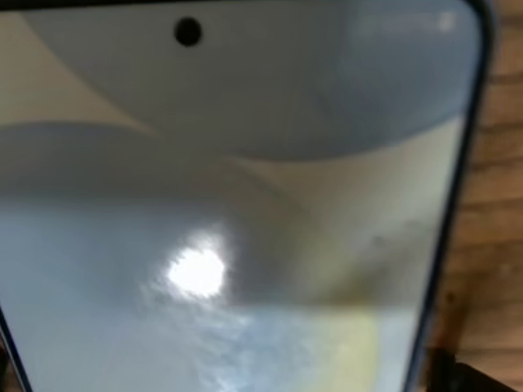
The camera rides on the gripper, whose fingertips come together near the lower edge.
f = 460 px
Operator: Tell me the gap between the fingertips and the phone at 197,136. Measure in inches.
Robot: That's about 2.2 inches.
